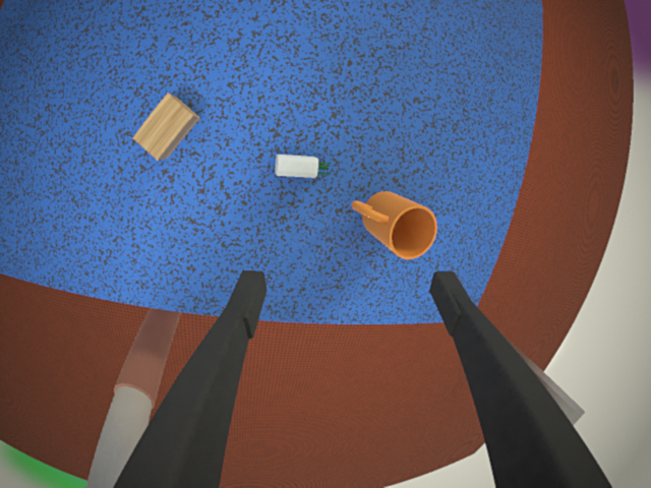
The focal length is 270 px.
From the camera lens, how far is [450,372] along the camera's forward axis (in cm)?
209.5

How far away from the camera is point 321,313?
43.1 centimetres

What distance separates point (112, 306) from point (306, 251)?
1420 mm

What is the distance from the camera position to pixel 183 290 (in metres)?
0.359

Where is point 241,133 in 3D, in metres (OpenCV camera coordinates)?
(-0.103, -0.135, 0.307)

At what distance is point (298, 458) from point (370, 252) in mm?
2688

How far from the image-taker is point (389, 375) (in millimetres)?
1859

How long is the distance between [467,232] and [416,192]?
141mm

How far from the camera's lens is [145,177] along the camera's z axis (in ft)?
0.959

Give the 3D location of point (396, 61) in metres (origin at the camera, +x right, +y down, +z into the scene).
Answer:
(0.098, -0.254, 0.314)

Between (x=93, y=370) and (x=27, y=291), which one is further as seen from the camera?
(x=93, y=370)

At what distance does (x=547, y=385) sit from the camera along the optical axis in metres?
1.158

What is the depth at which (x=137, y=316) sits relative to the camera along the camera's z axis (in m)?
1.220

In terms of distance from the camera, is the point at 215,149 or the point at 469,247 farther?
the point at 469,247

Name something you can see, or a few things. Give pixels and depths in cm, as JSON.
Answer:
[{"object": "mug", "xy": [406, 230], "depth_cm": 38.2}, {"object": "plug", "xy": [298, 166], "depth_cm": 30.4}, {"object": "block", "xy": [166, 127], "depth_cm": 24.5}]

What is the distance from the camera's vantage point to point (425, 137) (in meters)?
0.366

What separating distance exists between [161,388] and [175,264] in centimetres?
168.9

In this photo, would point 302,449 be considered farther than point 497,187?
Yes
